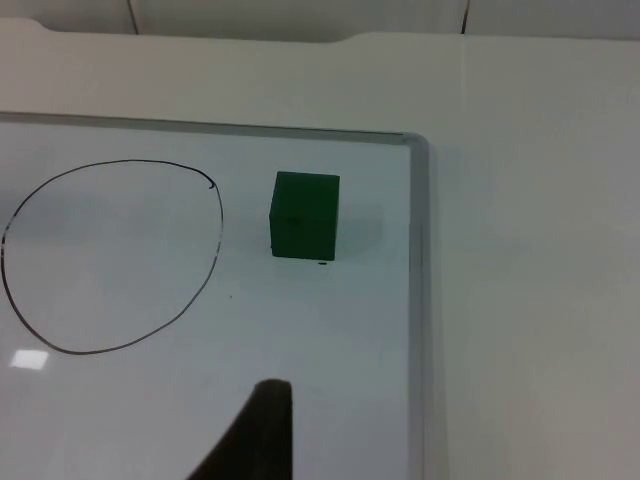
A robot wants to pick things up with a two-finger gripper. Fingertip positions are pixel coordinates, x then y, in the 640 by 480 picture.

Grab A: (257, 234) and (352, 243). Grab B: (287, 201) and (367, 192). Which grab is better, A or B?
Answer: A

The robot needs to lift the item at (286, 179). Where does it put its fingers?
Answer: [[262, 218], [351, 223]]

